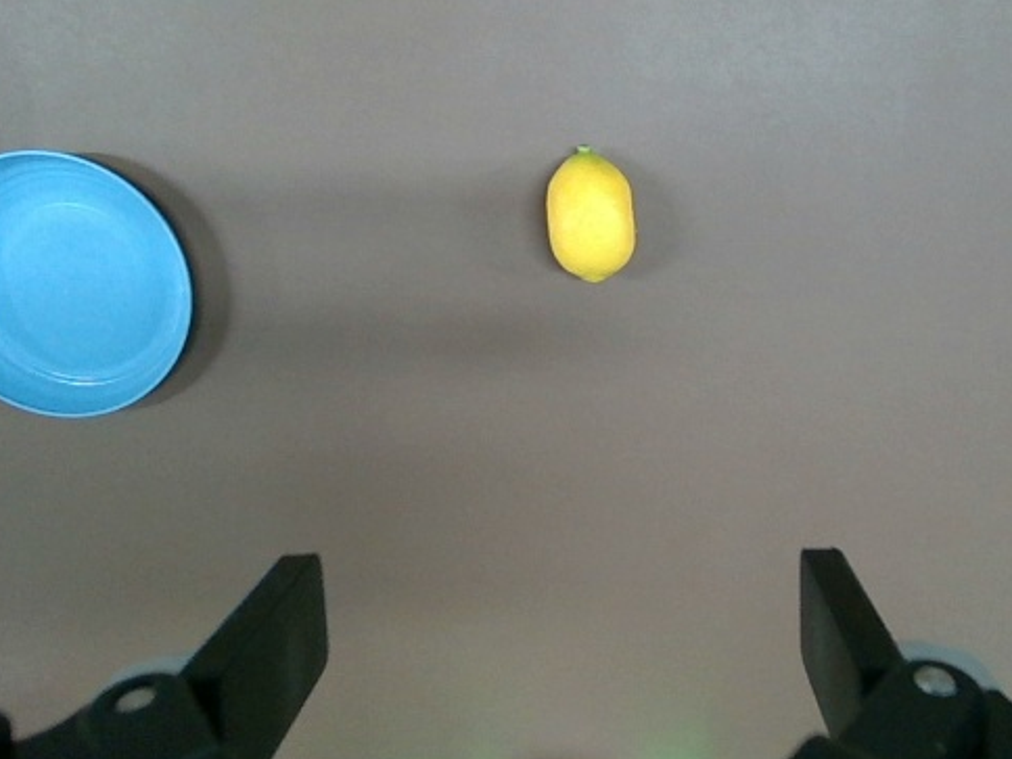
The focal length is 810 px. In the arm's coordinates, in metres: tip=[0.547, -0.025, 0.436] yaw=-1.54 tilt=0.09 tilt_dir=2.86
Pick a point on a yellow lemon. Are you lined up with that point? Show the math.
Yellow lemon: at (592, 220)
Where the gripper would land: (610, 243)
Error right in the image ~ -0.012 m
Error up in the image ~ 0.016 m
Image right, in the arm's axes = (cos(yaw), sin(yaw)) = (cos(-1.54), sin(-1.54)) = (0.031, -1.000)
Image up, in the arm's axes = (-sin(yaw), cos(yaw)) = (1.000, 0.031)
Move = error right * image right + error up * image up = -0.012 * (0.031, -1.000) + 0.016 * (1.000, 0.031) = (0.016, 0.012) m
New position = tip + move = (0.547, -0.025) + (0.016, 0.012) = (0.563, -0.013) m
Length of the move = sqrt(0.016**2 + 0.012**2) = 0.02000 m
Lined up (within 0.02 m)? 0.02000 >= 0.02, so no
